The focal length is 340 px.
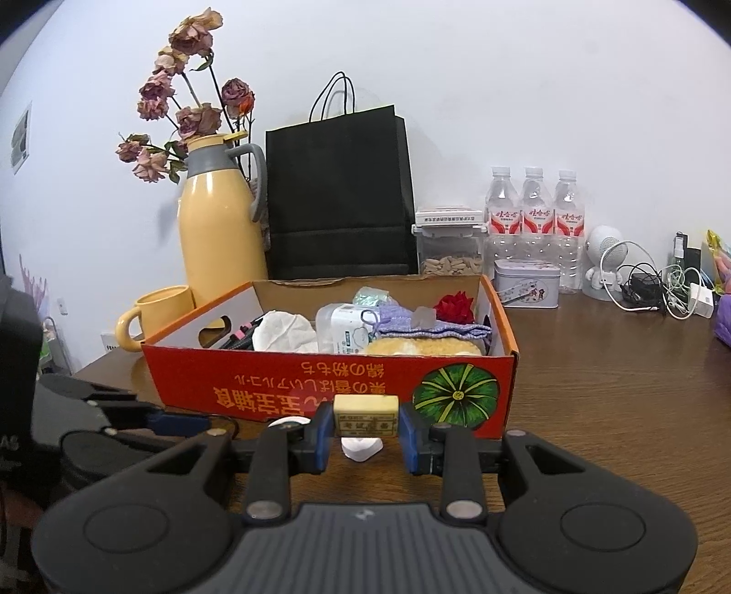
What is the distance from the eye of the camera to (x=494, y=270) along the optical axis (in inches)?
21.88

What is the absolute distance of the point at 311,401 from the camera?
0.820 ft

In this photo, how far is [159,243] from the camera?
822 mm

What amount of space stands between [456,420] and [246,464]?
0.17 meters

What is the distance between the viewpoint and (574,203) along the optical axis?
49.2cm

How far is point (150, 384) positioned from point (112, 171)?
90.8 cm

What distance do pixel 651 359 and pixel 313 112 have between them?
716 mm

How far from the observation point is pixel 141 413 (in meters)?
0.19

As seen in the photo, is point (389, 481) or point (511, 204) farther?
point (511, 204)

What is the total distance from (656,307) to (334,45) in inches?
31.20

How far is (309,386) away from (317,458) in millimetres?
153

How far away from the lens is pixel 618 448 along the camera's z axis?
19.3 centimetres

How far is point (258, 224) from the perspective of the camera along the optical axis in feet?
1.70

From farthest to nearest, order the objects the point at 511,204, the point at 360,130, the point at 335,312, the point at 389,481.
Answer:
1. the point at 511,204
2. the point at 360,130
3. the point at 335,312
4. the point at 389,481

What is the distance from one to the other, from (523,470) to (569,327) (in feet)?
1.38

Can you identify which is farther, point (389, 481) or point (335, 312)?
point (335, 312)

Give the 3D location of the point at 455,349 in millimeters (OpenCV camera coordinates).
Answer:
(67, 15, 247)

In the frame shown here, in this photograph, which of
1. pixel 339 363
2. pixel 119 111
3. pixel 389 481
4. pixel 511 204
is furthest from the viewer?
pixel 119 111

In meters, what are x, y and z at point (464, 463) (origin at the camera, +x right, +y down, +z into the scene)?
(0.024, 0.032, 0.075)

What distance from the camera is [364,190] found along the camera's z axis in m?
0.52

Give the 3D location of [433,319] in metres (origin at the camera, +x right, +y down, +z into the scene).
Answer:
(0.055, -0.008, 0.275)

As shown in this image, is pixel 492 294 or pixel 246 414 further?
pixel 492 294

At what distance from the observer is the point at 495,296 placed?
313mm
